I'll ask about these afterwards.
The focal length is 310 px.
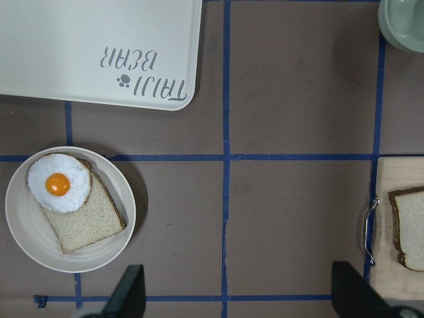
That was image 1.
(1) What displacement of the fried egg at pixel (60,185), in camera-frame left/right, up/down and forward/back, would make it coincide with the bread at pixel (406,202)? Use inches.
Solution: 20.7 right / 1.1 down / 0.7 forward
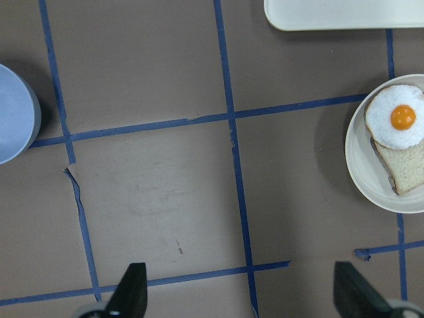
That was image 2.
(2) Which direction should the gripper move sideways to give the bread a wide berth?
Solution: left
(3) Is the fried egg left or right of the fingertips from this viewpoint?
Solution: right
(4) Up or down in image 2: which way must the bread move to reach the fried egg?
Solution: up
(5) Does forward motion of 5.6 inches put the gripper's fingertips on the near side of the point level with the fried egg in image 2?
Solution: yes
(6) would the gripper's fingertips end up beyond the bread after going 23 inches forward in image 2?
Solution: yes
